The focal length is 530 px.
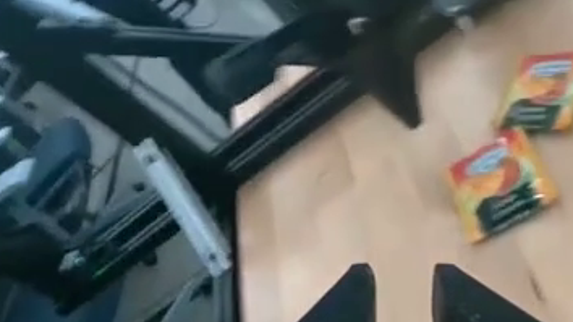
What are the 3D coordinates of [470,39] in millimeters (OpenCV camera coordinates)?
(167, -111, 467)

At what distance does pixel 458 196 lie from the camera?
1.193 feet

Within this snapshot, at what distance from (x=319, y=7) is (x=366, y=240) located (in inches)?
7.66

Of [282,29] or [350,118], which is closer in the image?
[282,29]

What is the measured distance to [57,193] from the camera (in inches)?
89.30

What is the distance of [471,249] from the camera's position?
332 mm

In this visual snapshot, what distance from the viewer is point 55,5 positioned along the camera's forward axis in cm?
47.4

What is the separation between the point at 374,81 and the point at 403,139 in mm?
148

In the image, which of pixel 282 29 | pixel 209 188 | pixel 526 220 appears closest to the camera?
pixel 282 29

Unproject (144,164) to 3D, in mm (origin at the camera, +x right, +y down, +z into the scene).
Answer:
(-136, 4, 543)

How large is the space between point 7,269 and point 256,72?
19.27 inches

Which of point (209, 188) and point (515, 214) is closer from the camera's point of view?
point (515, 214)

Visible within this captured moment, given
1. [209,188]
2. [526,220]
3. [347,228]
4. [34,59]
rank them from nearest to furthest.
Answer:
[526,220], [347,228], [34,59], [209,188]

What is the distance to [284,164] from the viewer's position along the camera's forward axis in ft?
1.816

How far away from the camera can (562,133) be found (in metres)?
0.336

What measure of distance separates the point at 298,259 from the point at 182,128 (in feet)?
0.656

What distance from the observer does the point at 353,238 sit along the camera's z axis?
0.417m

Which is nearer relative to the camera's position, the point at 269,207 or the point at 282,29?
the point at 282,29

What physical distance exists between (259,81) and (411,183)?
0.600 feet

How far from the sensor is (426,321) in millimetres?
324

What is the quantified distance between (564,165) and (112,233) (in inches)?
21.02

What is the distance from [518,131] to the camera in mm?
359

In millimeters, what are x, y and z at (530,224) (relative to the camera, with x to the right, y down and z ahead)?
(155, 40, 313)
